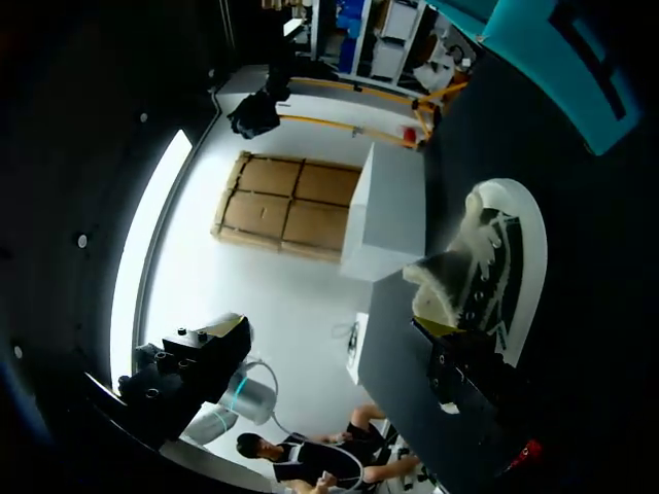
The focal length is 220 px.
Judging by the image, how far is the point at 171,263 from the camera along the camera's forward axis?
1536 millimetres

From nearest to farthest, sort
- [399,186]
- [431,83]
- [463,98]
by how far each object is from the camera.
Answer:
[463,98] → [399,186] → [431,83]

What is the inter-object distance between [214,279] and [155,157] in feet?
4.51

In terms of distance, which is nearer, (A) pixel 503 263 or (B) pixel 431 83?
(A) pixel 503 263

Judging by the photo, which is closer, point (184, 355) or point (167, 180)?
point (184, 355)

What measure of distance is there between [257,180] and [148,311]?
1.57m

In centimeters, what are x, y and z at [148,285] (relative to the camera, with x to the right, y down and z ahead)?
(-167.6, 37.7, 146.0)

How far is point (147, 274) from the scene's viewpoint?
147.4 cm

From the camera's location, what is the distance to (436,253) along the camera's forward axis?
0.38m

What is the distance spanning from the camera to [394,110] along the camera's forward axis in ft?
5.92

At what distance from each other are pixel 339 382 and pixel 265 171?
1781 mm

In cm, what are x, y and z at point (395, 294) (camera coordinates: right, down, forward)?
(17.0, 13.2, 54.5)

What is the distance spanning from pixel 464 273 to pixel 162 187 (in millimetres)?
2260

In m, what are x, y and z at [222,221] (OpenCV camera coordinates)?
(-0.838, -0.178, 1.541)

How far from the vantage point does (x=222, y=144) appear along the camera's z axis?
190.7 centimetres

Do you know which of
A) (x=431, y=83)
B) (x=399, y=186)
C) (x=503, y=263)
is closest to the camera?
(x=503, y=263)

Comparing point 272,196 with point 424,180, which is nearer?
point 424,180

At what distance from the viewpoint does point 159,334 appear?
1.35 metres

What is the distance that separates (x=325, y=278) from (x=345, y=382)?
2.728ft

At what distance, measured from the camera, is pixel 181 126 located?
176.5cm

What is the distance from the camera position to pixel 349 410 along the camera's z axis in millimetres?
1357

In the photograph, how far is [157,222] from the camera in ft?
5.08

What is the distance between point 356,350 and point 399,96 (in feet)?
7.82
